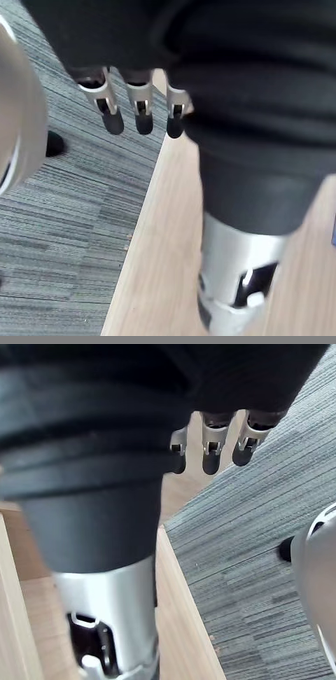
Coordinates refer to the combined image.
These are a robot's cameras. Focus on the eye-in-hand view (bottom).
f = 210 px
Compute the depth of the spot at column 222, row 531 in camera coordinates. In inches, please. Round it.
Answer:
24 inches
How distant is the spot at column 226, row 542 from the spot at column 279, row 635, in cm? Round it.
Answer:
27 centimetres
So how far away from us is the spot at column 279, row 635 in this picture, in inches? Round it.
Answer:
20 inches
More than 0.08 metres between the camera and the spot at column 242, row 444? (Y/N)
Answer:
Y
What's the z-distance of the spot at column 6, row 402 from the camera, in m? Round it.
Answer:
0.04 metres
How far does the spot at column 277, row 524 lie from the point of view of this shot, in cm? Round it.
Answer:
53 centimetres
